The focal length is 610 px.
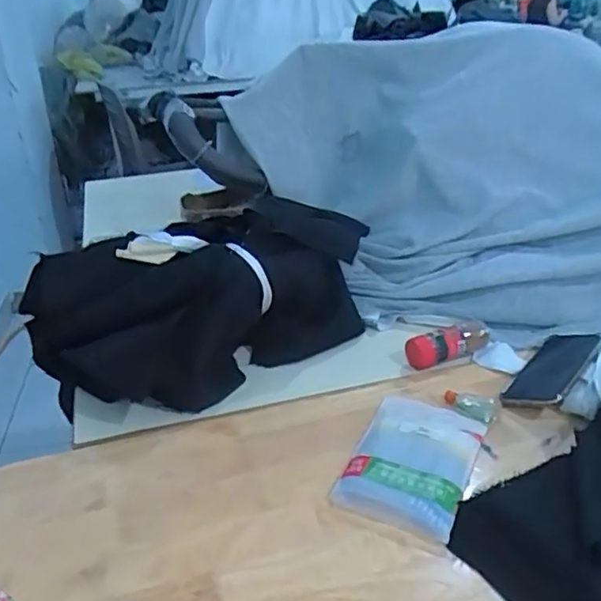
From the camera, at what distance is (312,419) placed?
691 millimetres

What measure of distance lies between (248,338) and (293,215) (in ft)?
0.66

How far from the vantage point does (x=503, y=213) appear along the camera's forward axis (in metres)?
0.89

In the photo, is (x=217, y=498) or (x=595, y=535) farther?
(x=217, y=498)

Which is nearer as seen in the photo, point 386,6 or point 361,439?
point 361,439

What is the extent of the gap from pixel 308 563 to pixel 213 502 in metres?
0.12

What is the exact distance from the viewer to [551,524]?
0.52 metres

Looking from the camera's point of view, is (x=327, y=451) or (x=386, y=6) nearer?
(x=327, y=451)

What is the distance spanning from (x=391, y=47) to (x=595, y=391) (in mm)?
607

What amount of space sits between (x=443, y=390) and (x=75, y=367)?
445 millimetres

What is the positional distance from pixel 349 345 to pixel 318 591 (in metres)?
0.39

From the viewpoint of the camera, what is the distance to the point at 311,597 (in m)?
0.50

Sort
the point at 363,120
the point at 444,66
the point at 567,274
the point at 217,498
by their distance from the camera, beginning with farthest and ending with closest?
the point at 363,120, the point at 444,66, the point at 567,274, the point at 217,498

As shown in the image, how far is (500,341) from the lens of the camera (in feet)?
2.68

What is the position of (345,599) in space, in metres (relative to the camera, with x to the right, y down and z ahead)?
(0.037, 0.240, 0.495)

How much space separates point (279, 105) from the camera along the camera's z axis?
1127mm

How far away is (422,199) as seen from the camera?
96.5 centimetres

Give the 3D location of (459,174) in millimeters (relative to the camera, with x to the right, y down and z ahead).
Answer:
(246, -196, 957)

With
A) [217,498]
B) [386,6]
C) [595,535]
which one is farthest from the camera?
[386,6]

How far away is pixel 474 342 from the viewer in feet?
2.62

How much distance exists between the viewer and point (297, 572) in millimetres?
519

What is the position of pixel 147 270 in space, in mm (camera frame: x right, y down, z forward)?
(-211, -42, 842)

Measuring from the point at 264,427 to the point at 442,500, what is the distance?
0.21 m
